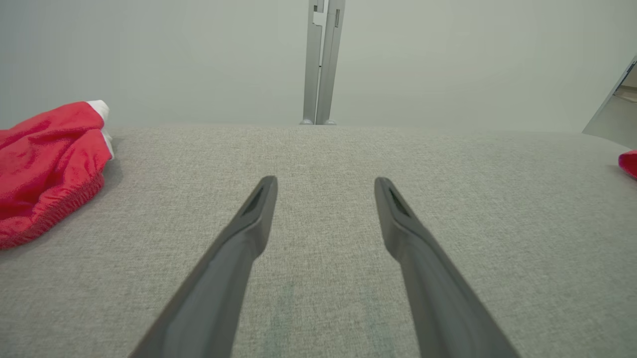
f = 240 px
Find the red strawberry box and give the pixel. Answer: No red strawberry box visible
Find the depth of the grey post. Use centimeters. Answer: About 58.0 cm
